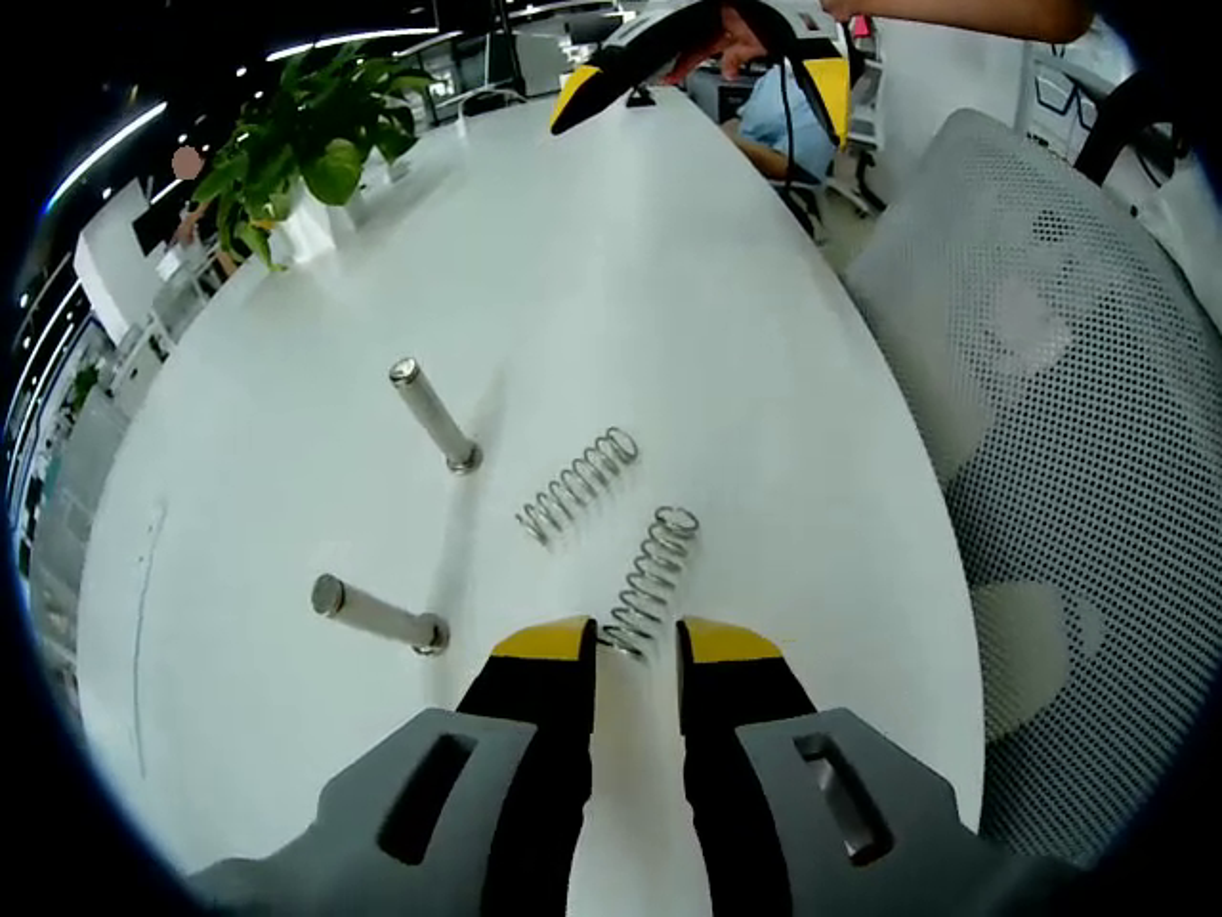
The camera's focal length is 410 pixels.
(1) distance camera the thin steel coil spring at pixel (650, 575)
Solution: ~5.3 in
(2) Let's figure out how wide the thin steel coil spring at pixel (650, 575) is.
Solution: ~0.7 in
